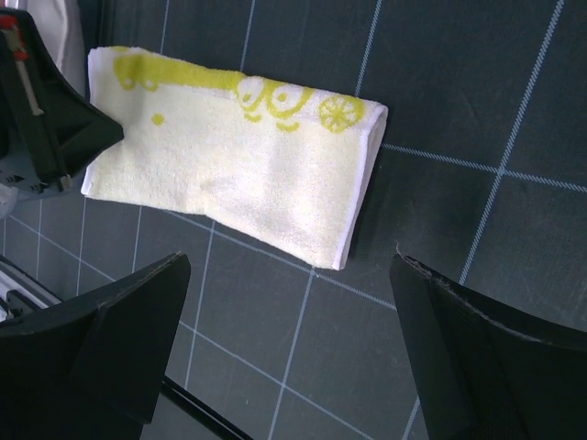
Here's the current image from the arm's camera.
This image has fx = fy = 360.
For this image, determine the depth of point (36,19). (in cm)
Approximately 35.6 centimeters

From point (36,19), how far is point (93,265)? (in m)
Approximately 0.272 meters

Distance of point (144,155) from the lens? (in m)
Approximately 0.305 meters

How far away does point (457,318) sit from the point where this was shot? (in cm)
Approximately 9.3 centimeters

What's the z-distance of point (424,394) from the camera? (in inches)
Approximately 4.5 inches

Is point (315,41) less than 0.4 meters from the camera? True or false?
True

